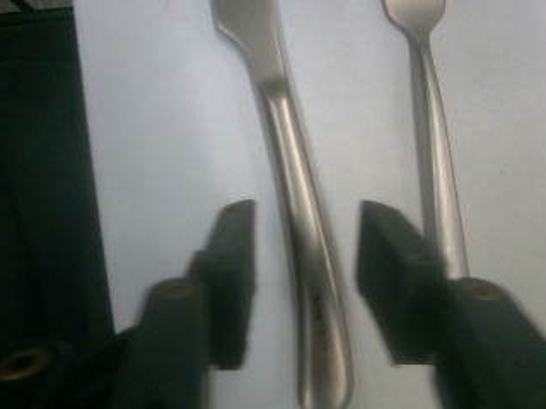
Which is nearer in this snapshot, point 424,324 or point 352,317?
point 424,324

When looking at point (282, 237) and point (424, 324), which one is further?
point (282, 237)

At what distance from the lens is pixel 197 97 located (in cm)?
13.4

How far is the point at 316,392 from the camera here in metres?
0.118

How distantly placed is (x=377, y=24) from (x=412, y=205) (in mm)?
68

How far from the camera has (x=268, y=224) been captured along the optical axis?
12.9 centimetres

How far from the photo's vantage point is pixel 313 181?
13.0cm

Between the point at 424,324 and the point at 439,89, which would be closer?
the point at 424,324

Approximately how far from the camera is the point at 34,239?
0.166 m

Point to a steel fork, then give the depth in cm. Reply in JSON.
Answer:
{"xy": [435, 161], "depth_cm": 13.1}

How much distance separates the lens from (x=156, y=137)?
5.21 inches

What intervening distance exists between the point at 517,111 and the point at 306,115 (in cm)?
7.7

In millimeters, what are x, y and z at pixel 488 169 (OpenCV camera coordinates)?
(77, -12, 131)

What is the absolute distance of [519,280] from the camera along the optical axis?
126mm

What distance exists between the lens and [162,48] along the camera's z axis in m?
0.136

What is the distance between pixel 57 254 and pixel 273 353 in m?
0.107

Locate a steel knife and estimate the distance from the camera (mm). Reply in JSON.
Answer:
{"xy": [299, 196], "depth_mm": 128}

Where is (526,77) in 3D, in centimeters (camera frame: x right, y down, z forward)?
(9.3, -4.7, 13.4)

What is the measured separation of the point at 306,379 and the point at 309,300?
25 millimetres
